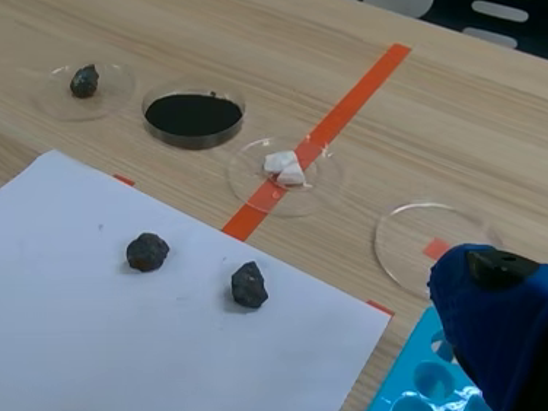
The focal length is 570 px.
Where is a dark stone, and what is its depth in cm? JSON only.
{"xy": [249, 292], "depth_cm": 36.4}
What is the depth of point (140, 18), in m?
0.61
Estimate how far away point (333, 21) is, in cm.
62.2
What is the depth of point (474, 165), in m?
0.47
